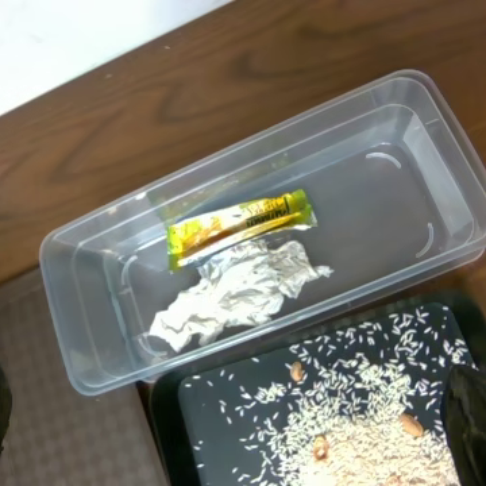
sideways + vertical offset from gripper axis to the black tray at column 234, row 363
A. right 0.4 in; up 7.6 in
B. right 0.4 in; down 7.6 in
B
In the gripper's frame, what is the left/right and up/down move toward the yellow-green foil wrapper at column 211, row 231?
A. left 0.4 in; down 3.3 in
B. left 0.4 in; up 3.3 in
A
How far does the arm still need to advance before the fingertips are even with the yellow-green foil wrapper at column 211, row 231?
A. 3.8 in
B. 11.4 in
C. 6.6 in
B
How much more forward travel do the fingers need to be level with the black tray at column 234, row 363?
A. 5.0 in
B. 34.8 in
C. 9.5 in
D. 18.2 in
C
